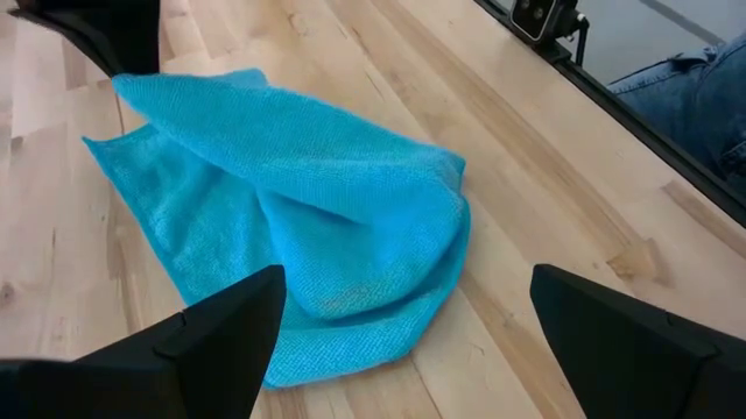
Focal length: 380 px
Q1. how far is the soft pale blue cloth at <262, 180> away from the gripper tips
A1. roughly 14.8cm

